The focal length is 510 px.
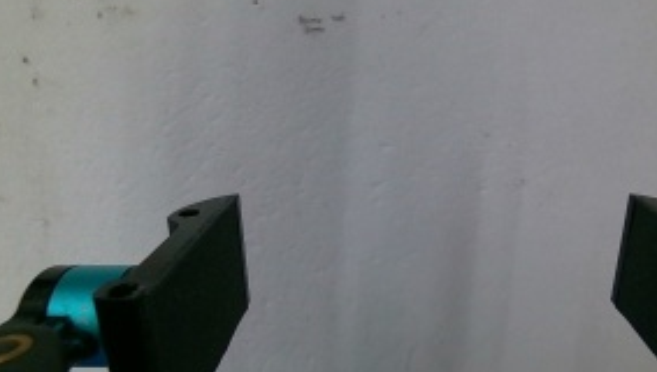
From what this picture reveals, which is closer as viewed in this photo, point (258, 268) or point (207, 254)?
point (207, 254)

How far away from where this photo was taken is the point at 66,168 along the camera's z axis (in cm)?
19.4

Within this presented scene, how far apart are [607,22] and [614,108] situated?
29 millimetres

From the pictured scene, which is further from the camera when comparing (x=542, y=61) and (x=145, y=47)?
(x=145, y=47)

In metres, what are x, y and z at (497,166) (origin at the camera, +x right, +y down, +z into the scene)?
(0.059, -0.007, 0.171)

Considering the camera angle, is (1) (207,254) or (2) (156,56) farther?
(2) (156,56)

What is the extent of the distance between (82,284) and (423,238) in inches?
4.59

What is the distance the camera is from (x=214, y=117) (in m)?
0.18

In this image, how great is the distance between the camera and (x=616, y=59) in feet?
0.54

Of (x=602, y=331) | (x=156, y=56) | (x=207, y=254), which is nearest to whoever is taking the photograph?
(x=207, y=254)

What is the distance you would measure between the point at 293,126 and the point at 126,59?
64 mm

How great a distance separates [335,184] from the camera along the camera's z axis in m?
0.18

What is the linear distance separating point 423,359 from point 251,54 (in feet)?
0.41

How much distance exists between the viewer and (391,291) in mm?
177

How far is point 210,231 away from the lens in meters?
0.10

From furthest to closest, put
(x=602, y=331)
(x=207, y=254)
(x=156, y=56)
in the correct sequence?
(x=156, y=56) → (x=602, y=331) → (x=207, y=254)

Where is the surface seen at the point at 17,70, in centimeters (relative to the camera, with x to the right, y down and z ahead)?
(-11.0, -4.0, 19.6)

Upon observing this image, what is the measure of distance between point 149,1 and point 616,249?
18.6 cm

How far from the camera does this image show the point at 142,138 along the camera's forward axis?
0.621ft

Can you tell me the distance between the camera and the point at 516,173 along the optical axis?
0.17 m

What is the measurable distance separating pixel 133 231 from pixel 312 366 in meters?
0.08

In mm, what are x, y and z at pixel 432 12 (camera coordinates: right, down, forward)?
(36, -59, 173)

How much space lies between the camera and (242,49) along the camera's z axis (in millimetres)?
183
